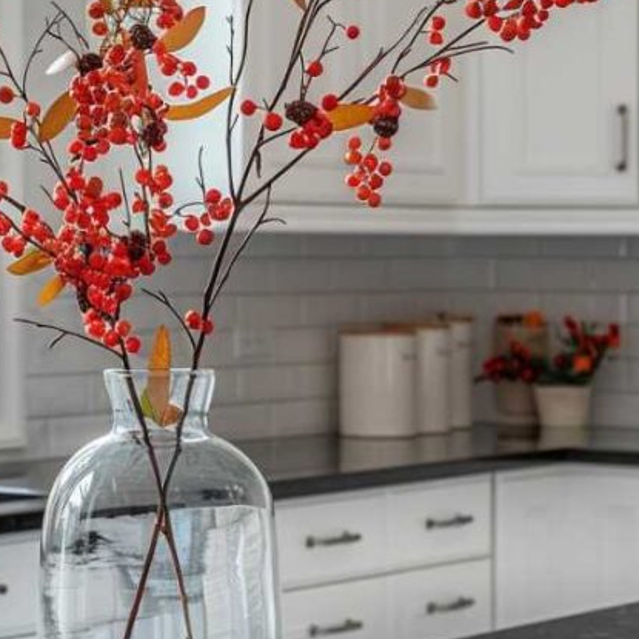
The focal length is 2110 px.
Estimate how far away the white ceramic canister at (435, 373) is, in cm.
490.2
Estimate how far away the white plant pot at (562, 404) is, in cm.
497.7
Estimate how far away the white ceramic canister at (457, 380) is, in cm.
502.7
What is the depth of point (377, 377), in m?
4.770
